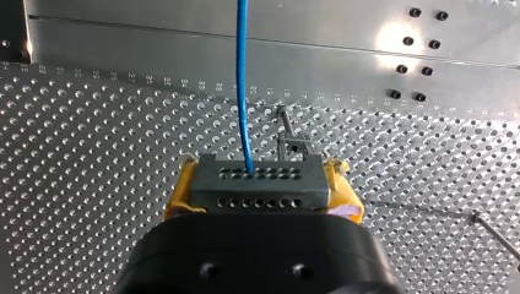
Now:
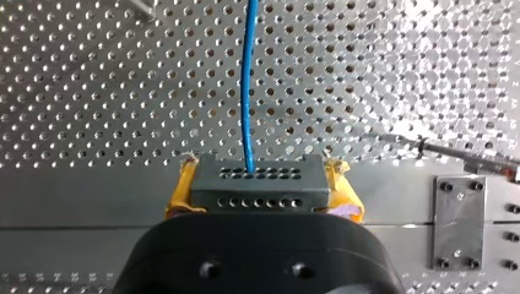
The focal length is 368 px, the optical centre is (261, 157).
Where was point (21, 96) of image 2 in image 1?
out of view
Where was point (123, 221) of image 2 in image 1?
[249, 40]
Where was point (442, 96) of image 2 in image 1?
out of view
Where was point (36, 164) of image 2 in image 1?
out of view
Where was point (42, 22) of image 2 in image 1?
out of view
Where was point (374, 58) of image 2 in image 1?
out of view
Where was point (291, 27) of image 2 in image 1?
out of view
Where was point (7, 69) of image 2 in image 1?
out of view
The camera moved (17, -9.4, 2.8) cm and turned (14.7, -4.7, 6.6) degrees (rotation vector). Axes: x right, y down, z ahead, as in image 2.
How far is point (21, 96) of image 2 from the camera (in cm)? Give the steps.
Match in image 1: out of view, so can't triangulate
Depth ≈ 40.8 cm
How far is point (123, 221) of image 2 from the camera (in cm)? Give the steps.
Match in image 1: (249, 40)
Lens distortion: small
Corrected for the turn = (249, 40) rotated by (-14.7, 4.7, -6.6) degrees = (272, 138)
Parallax in x = 272 - 123 = 149 px
Pixels from centre = 272 - 261 = 11 px
Depth = (focal length * move right - pixels from centre * move ahead) / parallax = (368 * 17 - 11 * 2.8) / 149 = (6256 - 30.8) / 149 = 6225.2 / 149 = 41.8 cm
